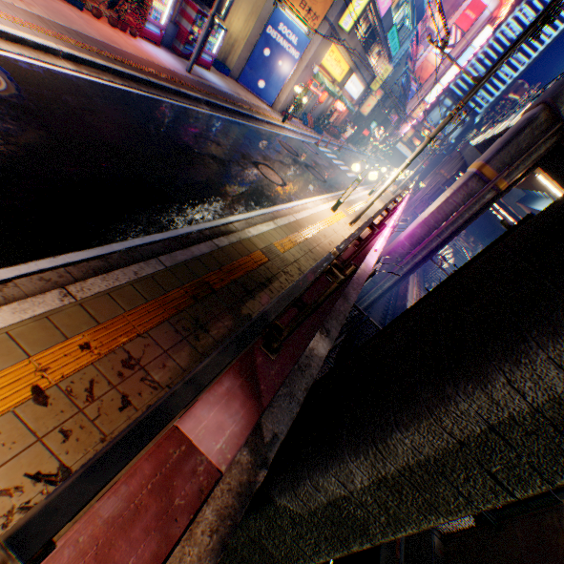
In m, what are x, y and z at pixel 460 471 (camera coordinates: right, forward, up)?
(1.87, 3.11, -1.99)

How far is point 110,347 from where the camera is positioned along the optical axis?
331cm

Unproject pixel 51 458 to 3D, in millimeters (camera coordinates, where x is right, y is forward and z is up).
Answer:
(-1817, 2445, -1395)

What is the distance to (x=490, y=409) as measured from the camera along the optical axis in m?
2.79

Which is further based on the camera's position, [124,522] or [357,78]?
[357,78]

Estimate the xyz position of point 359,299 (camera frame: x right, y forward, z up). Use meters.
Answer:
(4.44, 17.29, -1.00)

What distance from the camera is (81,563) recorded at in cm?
147

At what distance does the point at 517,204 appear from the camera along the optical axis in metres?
37.7

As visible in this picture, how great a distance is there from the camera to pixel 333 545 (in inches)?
167

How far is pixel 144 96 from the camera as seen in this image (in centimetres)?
932

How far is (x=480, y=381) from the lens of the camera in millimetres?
2796

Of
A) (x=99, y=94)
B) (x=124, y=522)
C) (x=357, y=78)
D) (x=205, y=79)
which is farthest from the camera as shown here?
(x=357, y=78)

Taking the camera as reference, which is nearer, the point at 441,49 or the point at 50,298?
the point at 50,298

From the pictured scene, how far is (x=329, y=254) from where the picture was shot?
2578 millimetres

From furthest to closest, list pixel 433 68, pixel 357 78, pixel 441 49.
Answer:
pixel 433 68 → pixel 357 78 → pixel 441 49

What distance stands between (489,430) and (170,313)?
383 cm

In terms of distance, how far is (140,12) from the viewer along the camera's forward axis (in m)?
11.6

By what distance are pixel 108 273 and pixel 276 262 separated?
3.53 meters

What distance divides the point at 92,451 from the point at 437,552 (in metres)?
15.0

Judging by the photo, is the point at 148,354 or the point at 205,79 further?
the point at 205,79

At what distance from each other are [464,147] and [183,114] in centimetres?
4087

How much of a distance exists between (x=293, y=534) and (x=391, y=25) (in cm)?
3323

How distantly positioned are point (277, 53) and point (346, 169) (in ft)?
31.8
